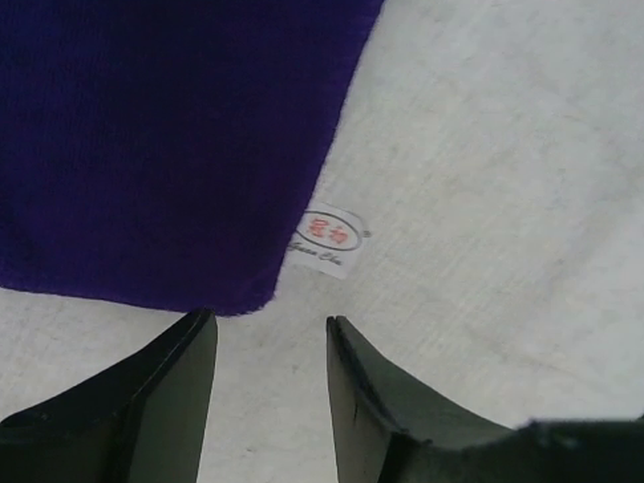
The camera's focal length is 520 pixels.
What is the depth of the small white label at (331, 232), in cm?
17.9
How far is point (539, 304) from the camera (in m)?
0.214
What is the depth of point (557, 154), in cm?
18.0
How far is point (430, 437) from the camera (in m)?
0.066
